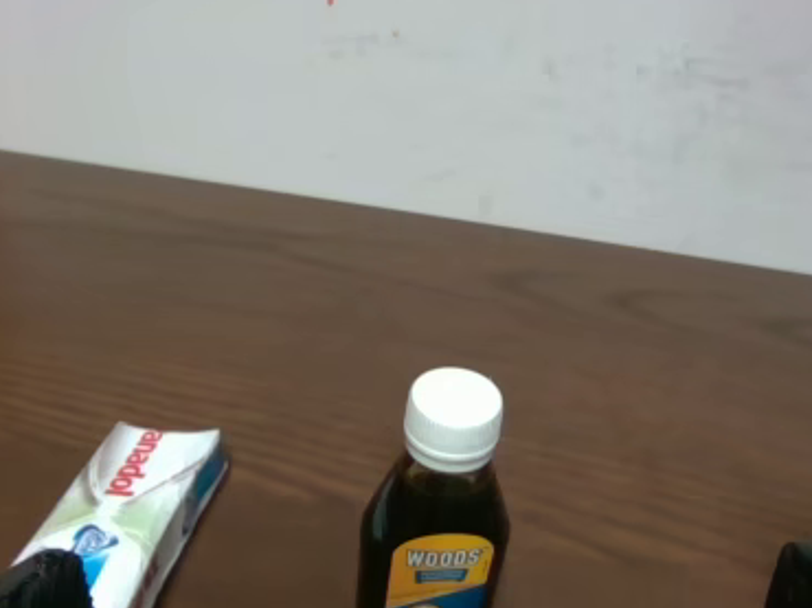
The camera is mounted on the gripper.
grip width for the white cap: 0.029m.
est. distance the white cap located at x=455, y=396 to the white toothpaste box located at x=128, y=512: 0.142m.
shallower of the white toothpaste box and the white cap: The white cap.
